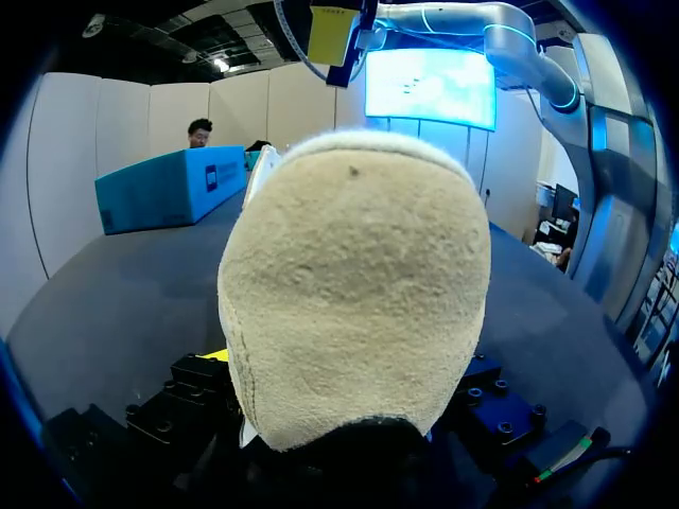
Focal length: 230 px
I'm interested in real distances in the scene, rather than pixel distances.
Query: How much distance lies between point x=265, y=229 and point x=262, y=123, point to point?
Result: 260 cm
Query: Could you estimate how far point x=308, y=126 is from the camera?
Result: Approximately 200 cm.
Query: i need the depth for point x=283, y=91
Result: I'd say 185 cm.
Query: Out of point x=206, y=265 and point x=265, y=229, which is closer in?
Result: That's point x=265, y=229.
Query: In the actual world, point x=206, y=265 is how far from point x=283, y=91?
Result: Best guess: 245 cm.
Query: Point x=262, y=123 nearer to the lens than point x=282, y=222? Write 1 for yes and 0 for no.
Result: 0
